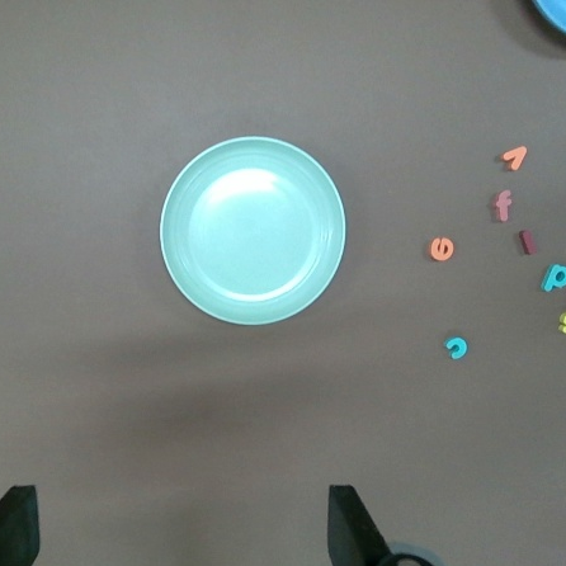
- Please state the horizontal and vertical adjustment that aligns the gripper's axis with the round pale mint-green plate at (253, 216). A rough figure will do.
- Right: 0.05 m and up: 0.13 m
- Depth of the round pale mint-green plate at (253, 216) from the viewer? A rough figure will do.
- 0.54 m
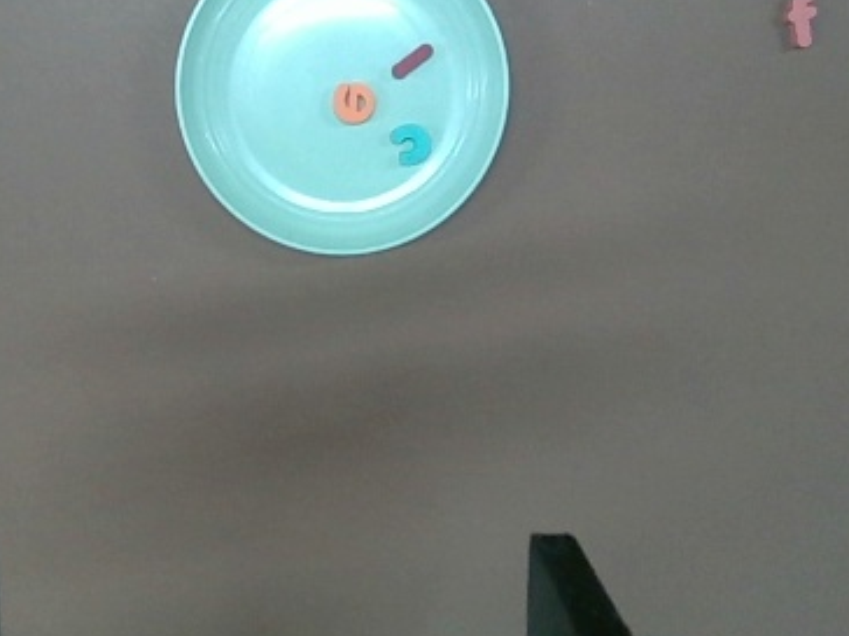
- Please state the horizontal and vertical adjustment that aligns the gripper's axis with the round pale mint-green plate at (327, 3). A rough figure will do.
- Right: 0.01 m and up: 0.15 m
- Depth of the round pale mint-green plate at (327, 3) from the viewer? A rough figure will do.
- 0.54 m
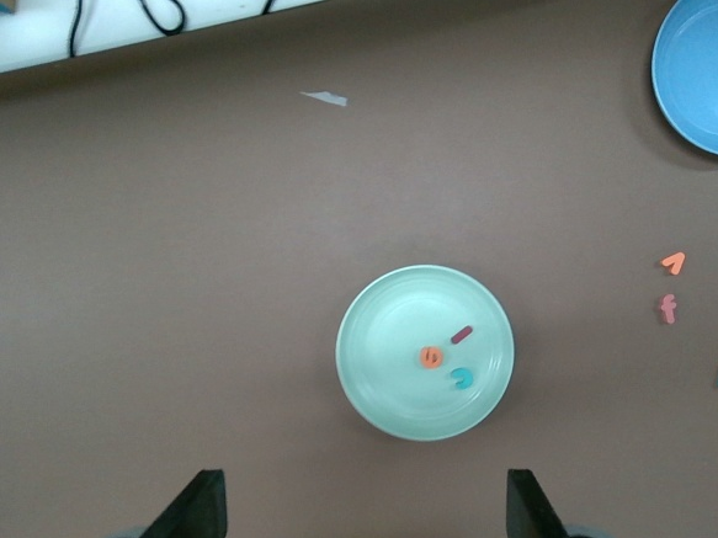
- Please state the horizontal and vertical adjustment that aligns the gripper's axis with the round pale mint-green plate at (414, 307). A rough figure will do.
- Right: 0.03 m and up: 0.02 m
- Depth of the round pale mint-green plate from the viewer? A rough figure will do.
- 0.55 m
